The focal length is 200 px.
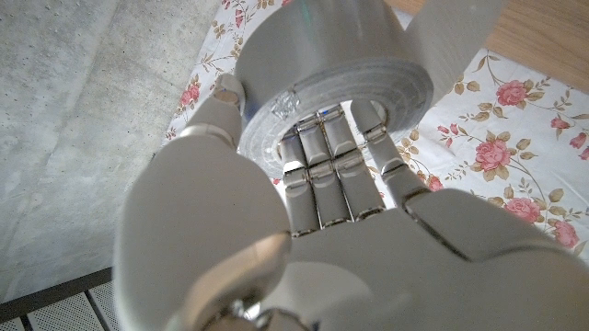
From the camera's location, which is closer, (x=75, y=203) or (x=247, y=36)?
(x=247, y=36)

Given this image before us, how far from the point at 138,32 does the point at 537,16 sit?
0.966 metres

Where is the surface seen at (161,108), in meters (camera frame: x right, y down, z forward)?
(-0.558, -0.254, 0.854)

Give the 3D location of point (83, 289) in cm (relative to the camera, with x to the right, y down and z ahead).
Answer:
(-101.7, 50.6, 98.1)

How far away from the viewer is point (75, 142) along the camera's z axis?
691 mm

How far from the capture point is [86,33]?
568 millimetres

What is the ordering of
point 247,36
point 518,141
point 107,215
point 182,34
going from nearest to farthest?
point 518,141 < point 247,36 < point 182,34 < point 107,215

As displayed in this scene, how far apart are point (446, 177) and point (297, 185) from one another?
0.447m

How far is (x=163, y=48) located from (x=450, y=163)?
0.942 m

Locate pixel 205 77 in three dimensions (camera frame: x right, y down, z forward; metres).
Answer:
(-0.312, -0.313, 0.714)

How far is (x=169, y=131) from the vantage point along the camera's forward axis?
764 millimetres

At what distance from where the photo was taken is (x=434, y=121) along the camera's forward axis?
1.454 feet

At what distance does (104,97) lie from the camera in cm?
68.3

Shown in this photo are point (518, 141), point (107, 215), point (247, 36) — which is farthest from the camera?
point (107, 215)

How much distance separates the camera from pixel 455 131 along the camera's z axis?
0.430m

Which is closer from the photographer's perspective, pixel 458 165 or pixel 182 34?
pixel 458 165

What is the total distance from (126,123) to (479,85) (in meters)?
1.093

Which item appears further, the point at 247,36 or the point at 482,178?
the point at 247,36

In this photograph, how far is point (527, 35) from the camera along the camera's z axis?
0.354 metres

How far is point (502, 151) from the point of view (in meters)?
0.401

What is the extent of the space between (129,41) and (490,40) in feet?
3.152

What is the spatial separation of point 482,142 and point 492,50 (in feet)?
0.574

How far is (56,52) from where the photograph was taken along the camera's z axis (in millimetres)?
546
